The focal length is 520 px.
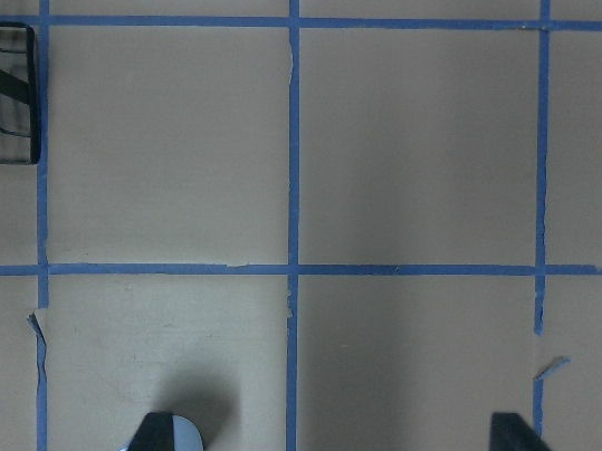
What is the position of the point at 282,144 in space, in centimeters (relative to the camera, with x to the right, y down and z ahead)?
(-1.9, -7.9, 50.3)

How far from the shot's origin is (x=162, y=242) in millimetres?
498

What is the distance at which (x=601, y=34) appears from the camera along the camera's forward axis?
51.6 centimetres

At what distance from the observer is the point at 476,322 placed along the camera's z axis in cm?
50.9

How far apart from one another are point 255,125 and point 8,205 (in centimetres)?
25.1

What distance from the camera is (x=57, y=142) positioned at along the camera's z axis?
0.49 meters

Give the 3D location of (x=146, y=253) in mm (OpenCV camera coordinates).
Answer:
(-150, 28, 498)

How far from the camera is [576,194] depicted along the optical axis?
513mm

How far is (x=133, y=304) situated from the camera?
49.7 centimetres

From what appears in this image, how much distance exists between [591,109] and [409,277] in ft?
0.80

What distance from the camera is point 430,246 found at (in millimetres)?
508

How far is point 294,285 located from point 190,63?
0.24m

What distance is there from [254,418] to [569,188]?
38.2 cm

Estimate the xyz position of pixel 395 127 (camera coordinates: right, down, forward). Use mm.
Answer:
(92, -95, 508)

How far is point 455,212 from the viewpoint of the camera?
509mm

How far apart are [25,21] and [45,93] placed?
0.07m

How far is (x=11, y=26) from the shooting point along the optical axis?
485 mm

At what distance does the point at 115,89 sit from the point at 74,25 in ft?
0.24
